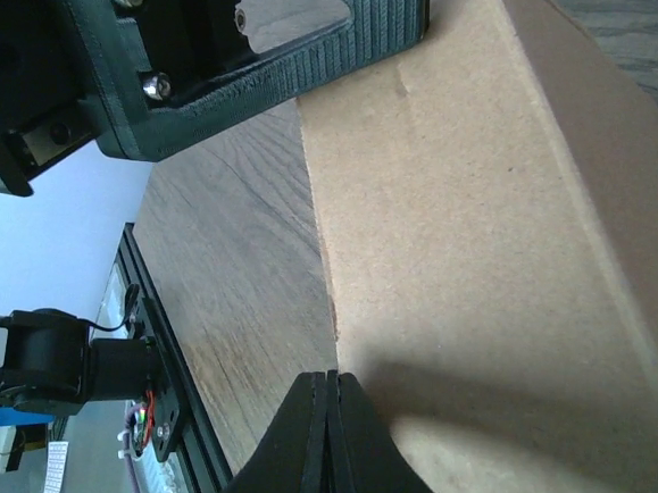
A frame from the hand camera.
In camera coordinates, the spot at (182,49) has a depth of 11.1 cm.
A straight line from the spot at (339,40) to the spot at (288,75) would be 1.5 cm long.
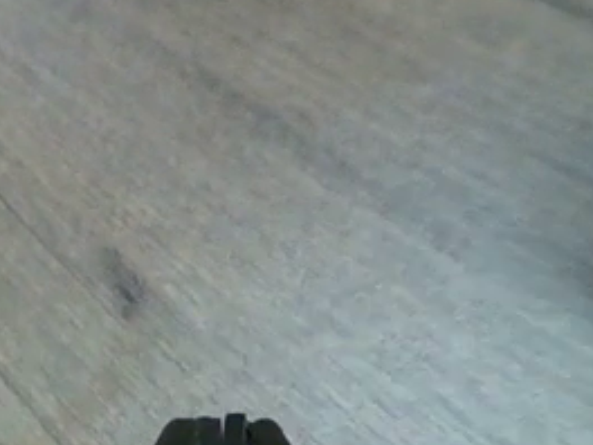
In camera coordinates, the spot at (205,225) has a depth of 17.5 cm.
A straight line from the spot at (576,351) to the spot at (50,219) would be 12.4 cm long.
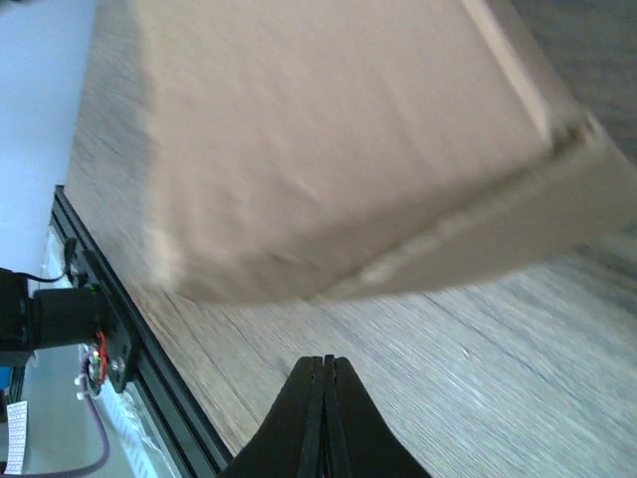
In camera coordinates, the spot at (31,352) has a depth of 37.2 cm.
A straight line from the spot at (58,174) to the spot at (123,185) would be 29.9 cm long.
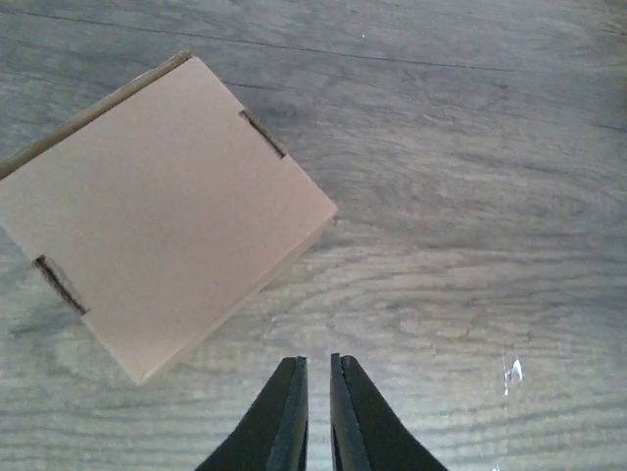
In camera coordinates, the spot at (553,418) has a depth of 24.6 cm.
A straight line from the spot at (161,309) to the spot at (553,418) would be 25.1 cm long.
